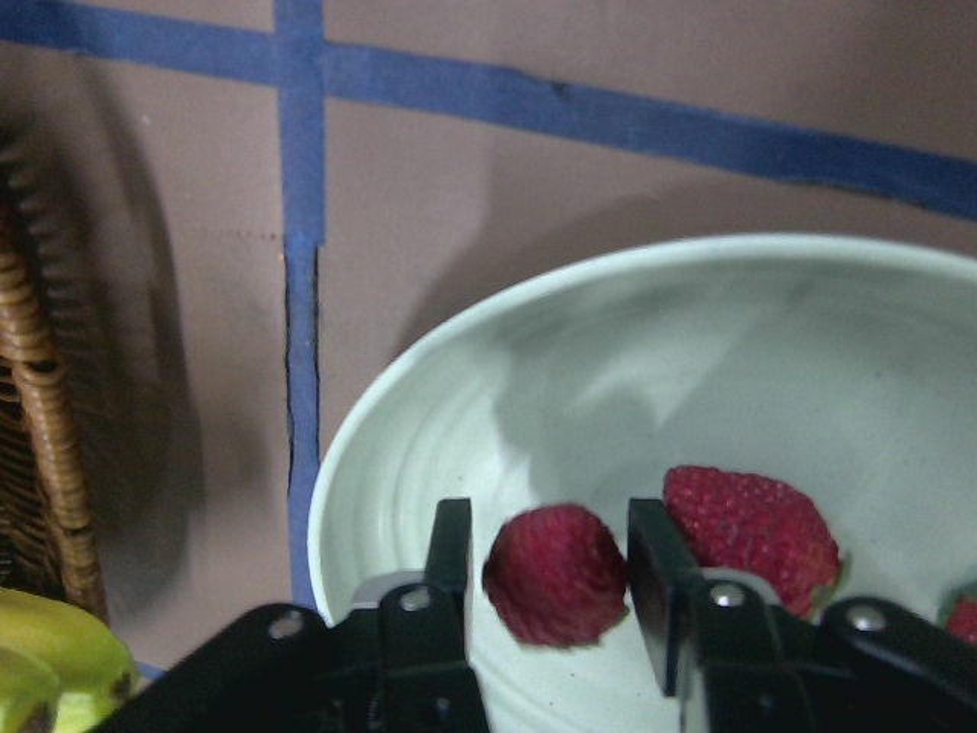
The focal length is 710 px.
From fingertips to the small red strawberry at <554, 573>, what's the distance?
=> 0.021 m
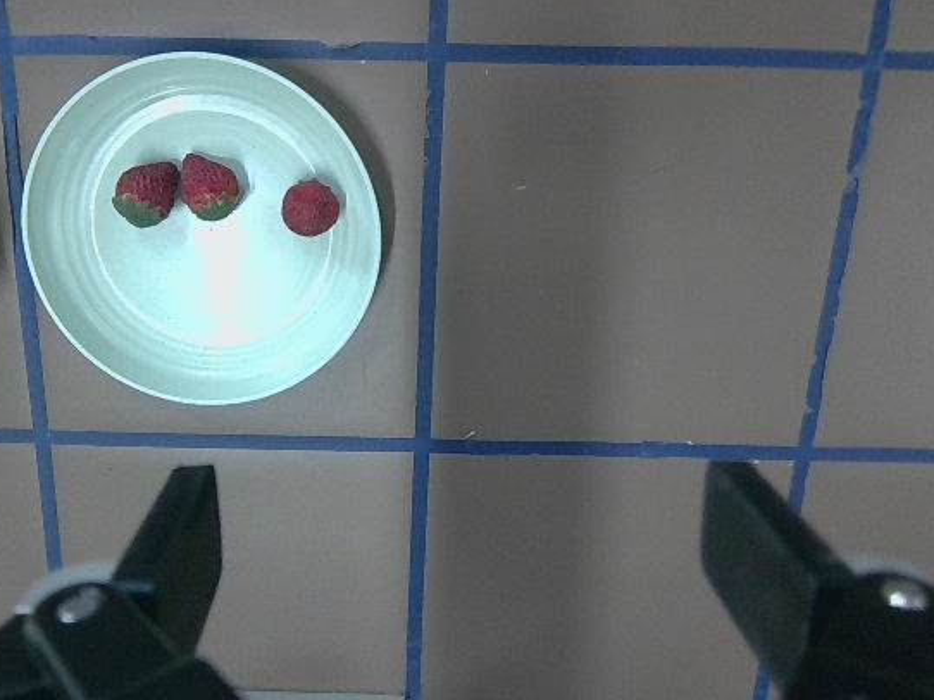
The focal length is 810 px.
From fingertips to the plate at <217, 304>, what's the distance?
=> 0.341 m
